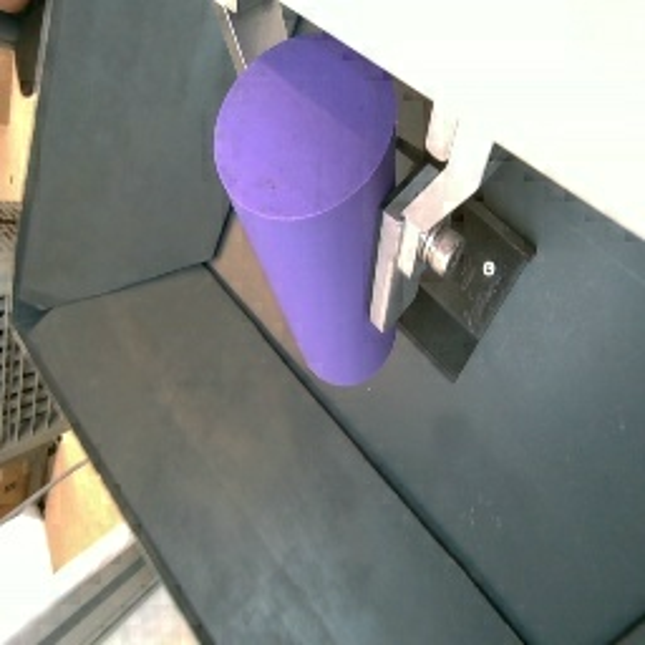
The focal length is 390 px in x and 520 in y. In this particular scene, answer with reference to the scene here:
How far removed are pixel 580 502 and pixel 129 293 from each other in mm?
512

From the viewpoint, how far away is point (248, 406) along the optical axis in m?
0.441

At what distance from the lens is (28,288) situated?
0.479 m

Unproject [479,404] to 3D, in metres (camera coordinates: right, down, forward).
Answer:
(0.154, 0.058, 0.367)

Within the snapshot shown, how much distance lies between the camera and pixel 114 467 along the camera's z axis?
0.421 meters

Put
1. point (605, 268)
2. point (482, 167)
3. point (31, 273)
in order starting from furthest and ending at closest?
point (31, 273)
point (605, 268)
point (482, 167)

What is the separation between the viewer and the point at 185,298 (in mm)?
490

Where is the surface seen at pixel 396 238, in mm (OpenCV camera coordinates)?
(23, -18, 110)

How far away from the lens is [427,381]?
1.274 ft

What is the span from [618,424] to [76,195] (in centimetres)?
55.5

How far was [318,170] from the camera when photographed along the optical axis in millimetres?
104

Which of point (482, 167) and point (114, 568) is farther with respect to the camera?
point (114, 568)

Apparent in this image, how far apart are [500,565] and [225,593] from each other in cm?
26.7

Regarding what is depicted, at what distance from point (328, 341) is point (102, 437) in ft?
1.227

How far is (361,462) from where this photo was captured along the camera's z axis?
42.0 centimetres

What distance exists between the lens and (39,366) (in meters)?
0.460

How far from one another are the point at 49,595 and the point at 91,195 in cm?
31.6

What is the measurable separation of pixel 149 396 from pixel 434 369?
31.3 centimetres

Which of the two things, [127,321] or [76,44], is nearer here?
[76,44]

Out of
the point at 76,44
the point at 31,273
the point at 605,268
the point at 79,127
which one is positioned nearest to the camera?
the point at 605,268

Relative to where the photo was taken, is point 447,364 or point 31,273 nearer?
point 447,364

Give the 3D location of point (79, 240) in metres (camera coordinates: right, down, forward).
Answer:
(-0.279, -0.072, 0.461)

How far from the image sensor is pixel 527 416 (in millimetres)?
348
